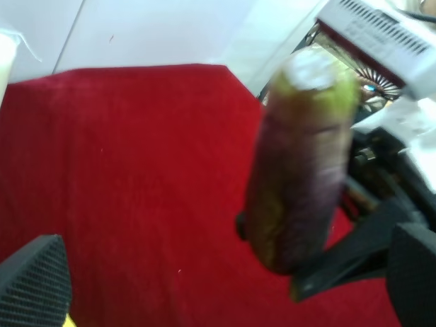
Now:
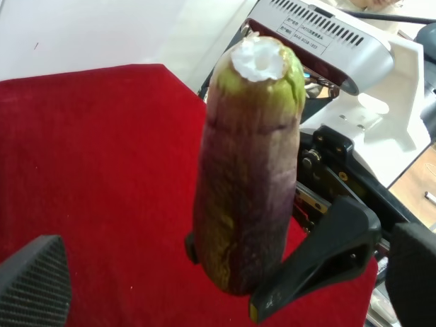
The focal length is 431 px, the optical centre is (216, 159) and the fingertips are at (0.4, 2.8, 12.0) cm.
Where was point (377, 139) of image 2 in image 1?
[435, 144]
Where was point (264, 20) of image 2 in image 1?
[330, 21]
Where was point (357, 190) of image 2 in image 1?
[408, 191]
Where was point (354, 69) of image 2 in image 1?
[414, 76]
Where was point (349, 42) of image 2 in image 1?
[411, 50]
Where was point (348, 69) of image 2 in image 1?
[409, 75]
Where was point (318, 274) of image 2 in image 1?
[361, 266]
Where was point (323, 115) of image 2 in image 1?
[381, 116]
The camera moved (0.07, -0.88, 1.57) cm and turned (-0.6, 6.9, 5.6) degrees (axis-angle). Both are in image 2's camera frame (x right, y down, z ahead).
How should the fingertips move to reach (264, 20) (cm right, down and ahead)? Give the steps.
Same point in image 1: (330, 21)
Lens distortion: small
Without the rotation = (330, 21) rotated by (0.6, -6.9, -5.6) degrees = (262, 11)
Parallax in y = 11 - 20 = -9 px, too small to triangulate
Estimated depth: about 24.3 cm
Right of the camera = (x - centre x) * depth / focal length = (264 - 216) * 24.3 / 431 = 2.7 cm
Down from the camera = (y - centre y) * depth / focal length = (20 - 159) * 24.3 / 431 = -7.8 cm
Offset = (right, down, depth) - fingertips = (2.7, -7.8, 24.3) - (0.4, 2.8, 12.0) = (2.3, -10.6, 12.3) cm
Between the fingers? no
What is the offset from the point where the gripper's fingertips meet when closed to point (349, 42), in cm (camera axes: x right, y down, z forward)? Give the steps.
Same point in image 1: (411, 50)
Lens distortion: small
Without the rotation = (411, 50) rotated by (0.6, -6.9, -5.6) degrees = (341, 35)
Parallax in x = 341 - 349 = -8 px, too small to triangulate
Estimated depth: about 21.5 cm
Right of the camera = (x - centre x) * depth / focal length = (349 - 216) * 21.5 / 431 = 6.6 cm
Down from the camera = (y - centre y) * depth / focal length = (42 - 159) * 21.5 / 431 = -5.8 cm
Offset = (right, down, depth) - fingertips = (6.6, -5.8, 21.5) - (0.4, 2.8, 12.0) = (6.2, -8.6, 9.5) cm
Between the fingers? no
